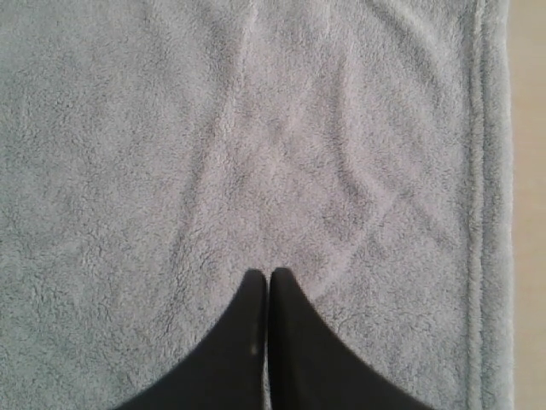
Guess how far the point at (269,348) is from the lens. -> 10.2 centimeters
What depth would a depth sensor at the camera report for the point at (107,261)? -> 21.6 centimeters
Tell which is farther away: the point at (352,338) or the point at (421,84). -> the point at (421,84)
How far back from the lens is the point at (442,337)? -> 21.5 centimeters
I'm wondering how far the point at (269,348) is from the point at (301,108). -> 16.5 centimeters
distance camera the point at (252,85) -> 24.5 centimeters
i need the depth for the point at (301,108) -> 24.3 centimeters
